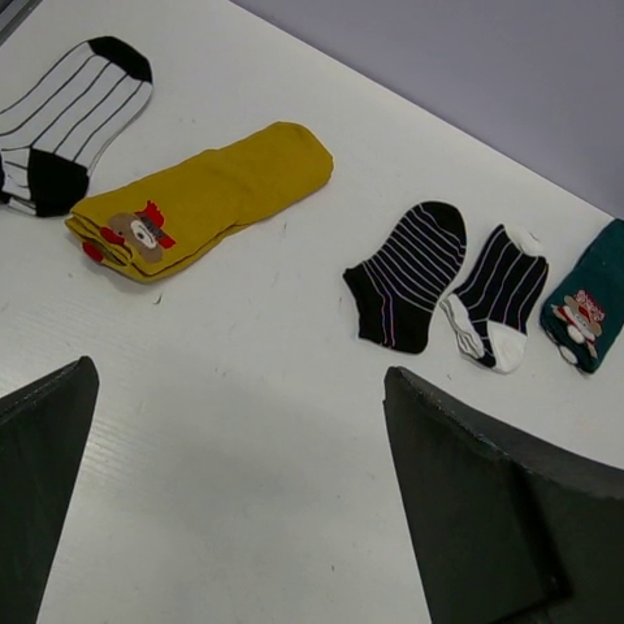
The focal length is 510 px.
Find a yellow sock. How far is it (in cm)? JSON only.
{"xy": [164, 220], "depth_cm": 42.8}
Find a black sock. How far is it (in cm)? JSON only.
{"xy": [398, 285], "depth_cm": 49.4}
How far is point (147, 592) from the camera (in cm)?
32.7
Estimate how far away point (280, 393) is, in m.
0.41
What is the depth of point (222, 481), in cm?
37.1
